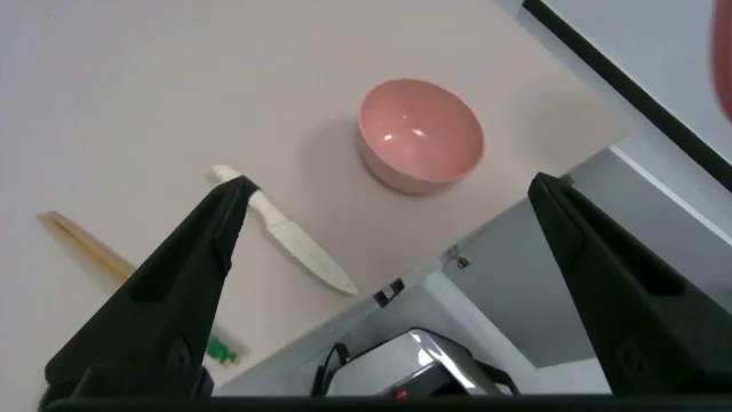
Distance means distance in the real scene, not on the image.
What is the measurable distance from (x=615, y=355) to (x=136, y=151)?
1.527ft

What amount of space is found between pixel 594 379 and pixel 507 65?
116.0cm

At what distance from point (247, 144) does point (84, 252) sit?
0.20 m

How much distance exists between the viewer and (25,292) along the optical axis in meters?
0.33

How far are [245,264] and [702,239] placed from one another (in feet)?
2.28

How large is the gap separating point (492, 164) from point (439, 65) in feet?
0.64

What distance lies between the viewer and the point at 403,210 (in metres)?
0.45

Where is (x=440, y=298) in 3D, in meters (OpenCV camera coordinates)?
(0.251, 0.285, 1.237)

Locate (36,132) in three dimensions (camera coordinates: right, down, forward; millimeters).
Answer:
(-357, -87, 403)

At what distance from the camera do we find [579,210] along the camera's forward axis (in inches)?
4.28

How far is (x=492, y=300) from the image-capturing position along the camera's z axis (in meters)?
1.07

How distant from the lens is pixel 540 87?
0.63 m

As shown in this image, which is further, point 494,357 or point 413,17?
point 494,357

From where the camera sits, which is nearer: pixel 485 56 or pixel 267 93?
pixel 267 93

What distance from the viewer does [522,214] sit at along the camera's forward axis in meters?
0.81

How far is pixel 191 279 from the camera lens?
0.285 feet

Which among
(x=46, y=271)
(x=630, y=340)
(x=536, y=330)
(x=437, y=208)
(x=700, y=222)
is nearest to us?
(x=630, y=340)

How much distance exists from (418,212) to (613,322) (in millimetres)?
364

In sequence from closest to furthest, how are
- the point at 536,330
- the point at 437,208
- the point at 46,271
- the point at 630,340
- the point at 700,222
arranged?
the point at 630,340 → the point at 46,271 → the point at 437,208 → the point at 700,222 → the point at 536,330

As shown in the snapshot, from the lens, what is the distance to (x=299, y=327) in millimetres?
358

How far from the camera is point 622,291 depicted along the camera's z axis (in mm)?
84

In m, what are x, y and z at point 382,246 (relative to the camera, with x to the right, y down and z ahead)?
(0.020, 0.039, 0.418)
